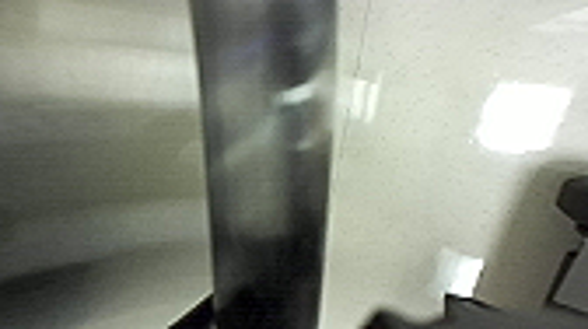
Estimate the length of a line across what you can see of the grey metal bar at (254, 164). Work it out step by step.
True size ≈ 3.2 cm
Endpoints: (208, 164), (327, 164)
Apparent size = 327 - 208 = 119 px
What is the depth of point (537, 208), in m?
0.714
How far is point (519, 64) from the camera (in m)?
0.655
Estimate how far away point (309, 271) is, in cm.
9.3
